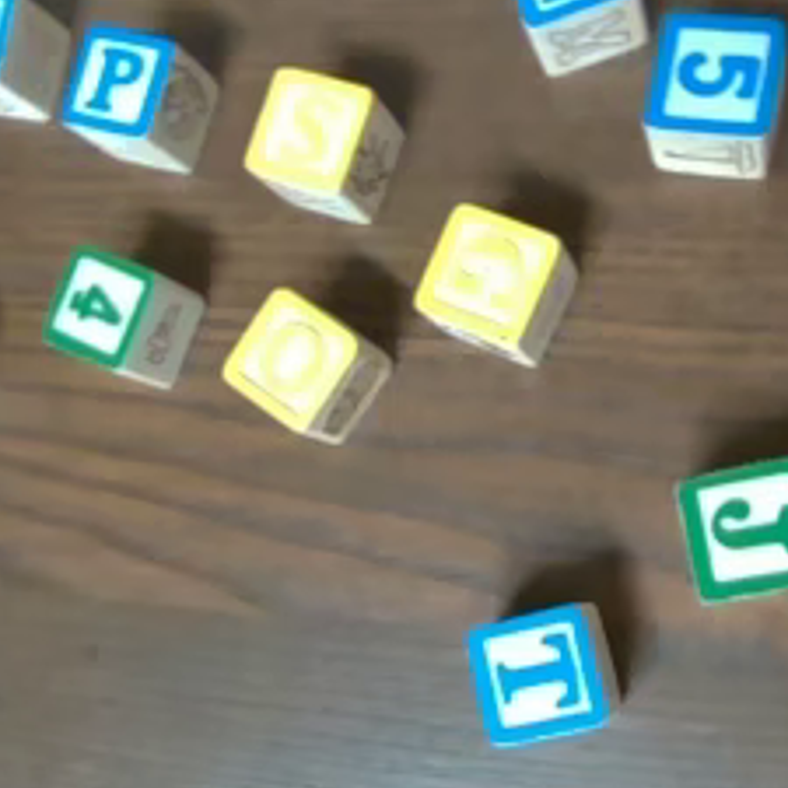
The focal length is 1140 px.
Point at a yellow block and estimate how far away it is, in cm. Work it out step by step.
Pixel: (313, 117)
Opposite edges: (291, 185), (327, 79)
Apparent size = √((327 − 291)² + (185 − 79)²) = 112 px
True size ≈ 3.0 cm
Distance = focal length × true size ÷ apparent size = 1140 × 3.0 ÷ 112 = 30.5 cm
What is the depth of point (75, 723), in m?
0.35
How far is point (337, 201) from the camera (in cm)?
31.5
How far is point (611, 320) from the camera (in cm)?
31.1
